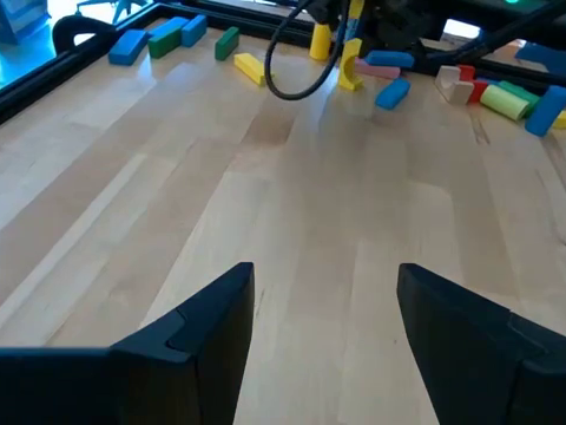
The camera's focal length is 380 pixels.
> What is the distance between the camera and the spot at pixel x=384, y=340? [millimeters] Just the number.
269
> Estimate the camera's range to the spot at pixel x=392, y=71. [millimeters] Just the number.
586
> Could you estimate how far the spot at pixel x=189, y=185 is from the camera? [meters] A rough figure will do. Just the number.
0.36
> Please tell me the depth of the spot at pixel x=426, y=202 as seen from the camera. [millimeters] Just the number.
385
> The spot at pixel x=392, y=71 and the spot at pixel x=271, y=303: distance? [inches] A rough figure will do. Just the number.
18
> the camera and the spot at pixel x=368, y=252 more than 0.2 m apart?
Yes
